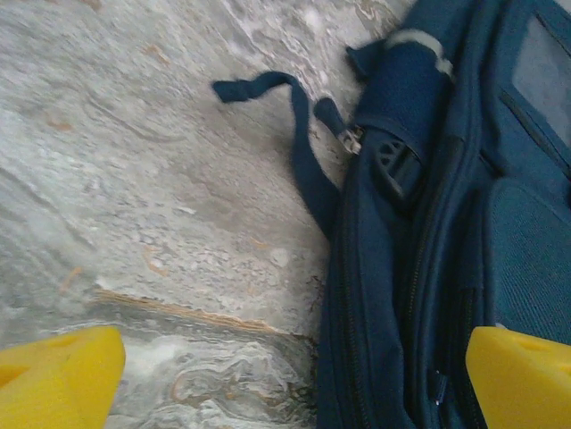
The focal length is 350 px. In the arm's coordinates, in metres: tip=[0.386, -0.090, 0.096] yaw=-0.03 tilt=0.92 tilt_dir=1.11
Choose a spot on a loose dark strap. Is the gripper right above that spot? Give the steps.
Loose dark strap: at (303, 152)
Spot straight below the gripper: (207, 343)
Gap right in the image ≈ 0.046 m
Gap up in the image ≈ 0.106 m
Image right, in the arm's axes = (cos(yaw), sin(yaw)) = (cos(-0.03), sin(-0.03)) = (1.000, -0.030)
Image up, in the arm's axes = (-sin(yaw), cos(yaw)) = (0.030, 1.000)
Move = gap right × image right + gap up × image up = 0.046 × (1.000, -0.030) + 0.106 × (0.030, 1.000) = (0.049, 0.105) m
Goal = tip + move = (0.386, -0.090) + (0.049, 0.105) = (0.435, 0.015) m
Distance to move = √(0.049² + 0.105²) = 0.116 m
Lined up (within 0.02 m)? 0.116 ≥ 0.02, so no
